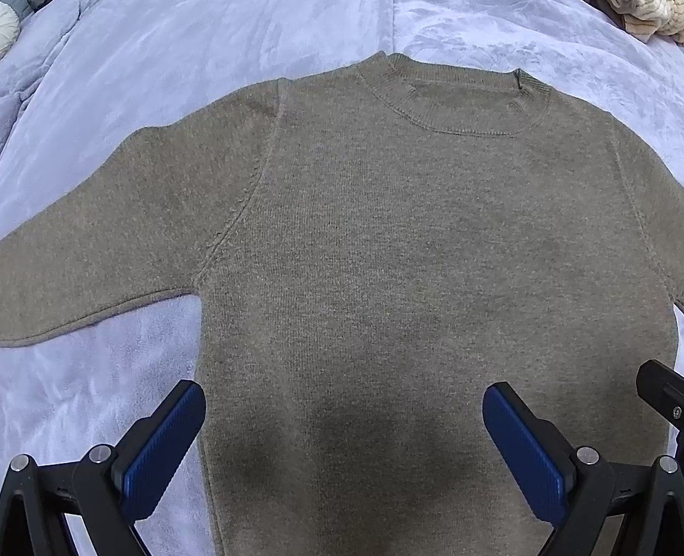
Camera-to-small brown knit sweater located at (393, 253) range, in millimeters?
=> around 221 millimetres
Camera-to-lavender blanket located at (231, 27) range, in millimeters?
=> around 284 millimetres
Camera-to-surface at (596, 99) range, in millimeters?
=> around 243 millimetres
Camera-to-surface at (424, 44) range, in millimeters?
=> around 273 millimetres
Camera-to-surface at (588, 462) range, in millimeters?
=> around 55 millimetres
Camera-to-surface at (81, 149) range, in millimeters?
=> around 254 millimetres
